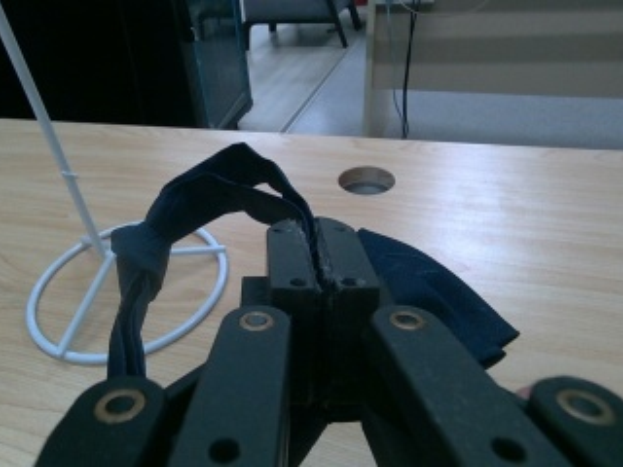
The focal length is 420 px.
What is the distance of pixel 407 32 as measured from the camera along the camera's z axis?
1310 millimetres

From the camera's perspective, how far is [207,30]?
156.2cm

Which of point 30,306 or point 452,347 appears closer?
point 452,347

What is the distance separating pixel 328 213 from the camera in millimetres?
346

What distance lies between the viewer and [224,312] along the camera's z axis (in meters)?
0.263

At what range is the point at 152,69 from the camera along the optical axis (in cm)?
132.9

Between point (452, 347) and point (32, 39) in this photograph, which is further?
point (32, 39)

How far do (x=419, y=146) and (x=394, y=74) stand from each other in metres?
1.079

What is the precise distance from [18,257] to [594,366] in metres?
0.388

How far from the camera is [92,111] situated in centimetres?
132.9

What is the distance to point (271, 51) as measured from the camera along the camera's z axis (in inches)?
122.68

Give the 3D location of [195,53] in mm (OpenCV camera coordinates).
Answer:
(-416, -645, 1479)

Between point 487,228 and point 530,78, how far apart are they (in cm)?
124.4

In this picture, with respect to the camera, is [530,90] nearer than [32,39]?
No

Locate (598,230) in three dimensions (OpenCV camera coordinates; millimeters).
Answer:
(200, -2, 314)

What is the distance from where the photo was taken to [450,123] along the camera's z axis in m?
1.961

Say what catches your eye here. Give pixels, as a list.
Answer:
- dark bow tie (183,209)

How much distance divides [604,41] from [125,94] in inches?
55.77
